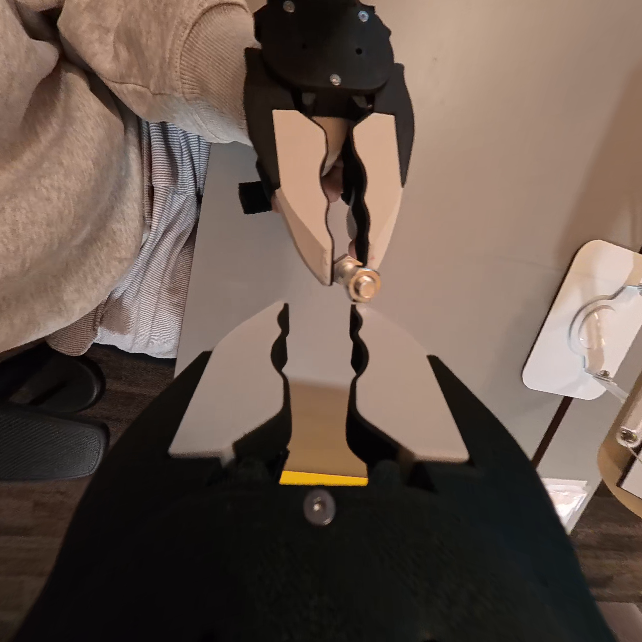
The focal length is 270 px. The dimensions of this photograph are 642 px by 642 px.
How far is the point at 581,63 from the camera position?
12.07 inches

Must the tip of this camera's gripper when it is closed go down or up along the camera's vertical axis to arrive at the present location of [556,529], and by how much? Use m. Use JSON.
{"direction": "down", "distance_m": 0.047}

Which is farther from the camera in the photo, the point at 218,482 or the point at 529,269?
the point at 529,269

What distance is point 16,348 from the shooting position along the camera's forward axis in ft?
1.678

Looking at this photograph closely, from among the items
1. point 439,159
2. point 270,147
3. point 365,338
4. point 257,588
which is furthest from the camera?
point 439,159

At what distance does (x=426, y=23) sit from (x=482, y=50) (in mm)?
68

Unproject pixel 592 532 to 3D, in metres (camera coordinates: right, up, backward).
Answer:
(1.740, -1.356, -1.725)

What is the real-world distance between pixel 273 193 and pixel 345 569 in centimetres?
15.5

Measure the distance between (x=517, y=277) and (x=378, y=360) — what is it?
377 mm

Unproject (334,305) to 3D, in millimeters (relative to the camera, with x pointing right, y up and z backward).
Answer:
(17, 19, -338)

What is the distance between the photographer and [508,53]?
29.3 cm

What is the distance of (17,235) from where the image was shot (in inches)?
7.27

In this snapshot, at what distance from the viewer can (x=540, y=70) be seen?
302 mm

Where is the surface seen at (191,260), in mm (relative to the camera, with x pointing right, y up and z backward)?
(-187, 87, -388)

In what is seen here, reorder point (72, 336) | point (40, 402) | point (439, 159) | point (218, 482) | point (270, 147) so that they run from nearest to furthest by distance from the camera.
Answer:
point (218, 482) < point (270, 147) < point (439, 159) < point (72, 336) < point (40, 402)

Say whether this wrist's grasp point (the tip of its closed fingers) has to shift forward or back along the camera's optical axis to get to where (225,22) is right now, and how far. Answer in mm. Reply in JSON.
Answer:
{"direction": "forward", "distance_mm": 47}

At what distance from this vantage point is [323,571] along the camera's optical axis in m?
0.043

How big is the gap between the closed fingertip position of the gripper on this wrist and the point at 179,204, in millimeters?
327

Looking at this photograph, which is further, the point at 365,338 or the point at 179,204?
the point at 179,204

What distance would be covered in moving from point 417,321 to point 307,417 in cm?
20.0

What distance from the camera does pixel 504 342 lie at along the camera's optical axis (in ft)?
1.283

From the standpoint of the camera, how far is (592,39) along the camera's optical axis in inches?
11.88

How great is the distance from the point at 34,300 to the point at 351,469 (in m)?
0.412

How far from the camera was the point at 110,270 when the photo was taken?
0.268 m

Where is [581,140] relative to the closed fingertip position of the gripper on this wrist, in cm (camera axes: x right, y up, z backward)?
(32.0, 21.4, -18.5)

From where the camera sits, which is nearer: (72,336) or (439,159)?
(439,159)

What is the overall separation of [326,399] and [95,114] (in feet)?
1.228
